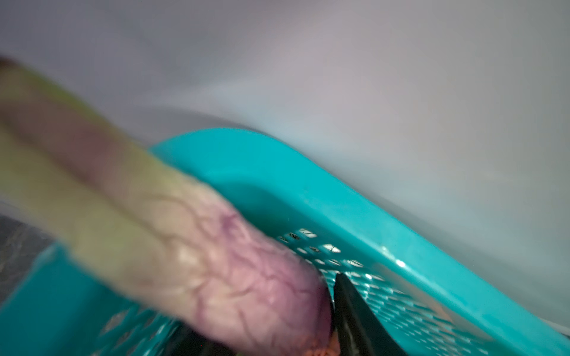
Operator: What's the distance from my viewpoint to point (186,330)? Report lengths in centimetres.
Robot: Estimated at 6.5 cm.
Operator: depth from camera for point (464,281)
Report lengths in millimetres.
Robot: Roughly 62 mm.
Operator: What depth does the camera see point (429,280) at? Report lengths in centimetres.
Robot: 6.1 cm from the camera.
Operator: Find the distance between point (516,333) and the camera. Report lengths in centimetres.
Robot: Roughly 6.3 cm.
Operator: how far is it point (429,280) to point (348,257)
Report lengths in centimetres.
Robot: 2.4 cm
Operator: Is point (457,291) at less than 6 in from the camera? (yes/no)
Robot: Yes
